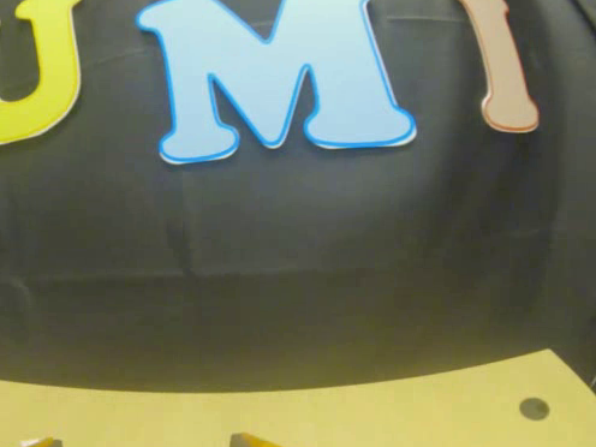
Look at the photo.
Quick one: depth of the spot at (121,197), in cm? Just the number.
53.2
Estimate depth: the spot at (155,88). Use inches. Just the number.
20.3
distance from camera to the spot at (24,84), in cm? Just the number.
49.0
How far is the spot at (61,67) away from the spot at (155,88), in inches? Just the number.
6.7
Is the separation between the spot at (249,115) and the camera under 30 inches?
Yep.
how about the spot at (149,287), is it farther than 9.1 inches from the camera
Yep.
